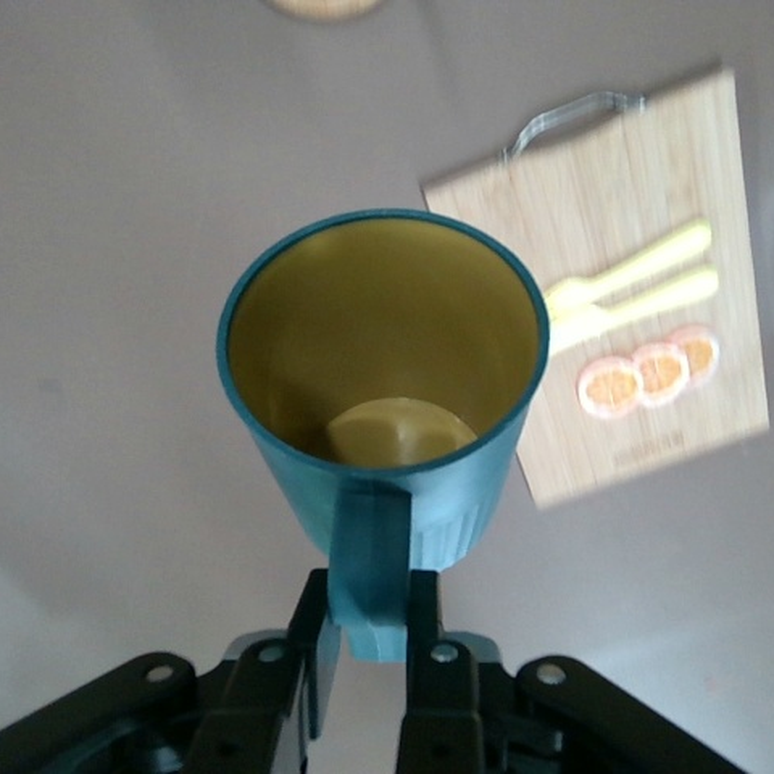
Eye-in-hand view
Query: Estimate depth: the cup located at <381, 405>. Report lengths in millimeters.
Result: approx. 240 mm
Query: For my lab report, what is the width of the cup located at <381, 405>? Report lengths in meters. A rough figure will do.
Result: approx. 0.07 m
